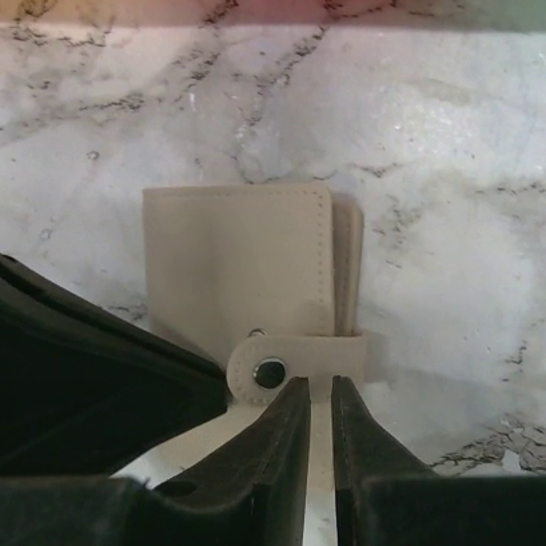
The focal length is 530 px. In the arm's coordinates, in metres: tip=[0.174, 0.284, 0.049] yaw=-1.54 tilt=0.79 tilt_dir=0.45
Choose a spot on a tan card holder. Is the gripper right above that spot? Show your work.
Tan card holder: pixel (252, 266)
Where the gripper would land: (362, 363)
Error right in the picture ≈ -0.031 m
Error up in the picture ≈ 0.034 m
Picture right, in the arm's axes = (cos(yaw), sin(yaw)) = (cos(-1.54), sin(-1.54)) = (0.031, -1.000)
Picture up, in the arm's axes = (-sin(yaw), cos(yaw)) = (1.000, 0.031)
Move = error right × picture right + error up × picture up = -0.031 × (0.031, -1.000) + 0.034 × (1.000, 0.031) = (0.033, 0.032) m
Goal = tip + move = (0.174, 0.284) + (0.033, 0.032) = (0.207, 0.316) m
Distance to move = √(0.033² + 0.032²) = 0.046 m
Lined up (within 0.02 m)? 0.046 ≥ 0.02, so no
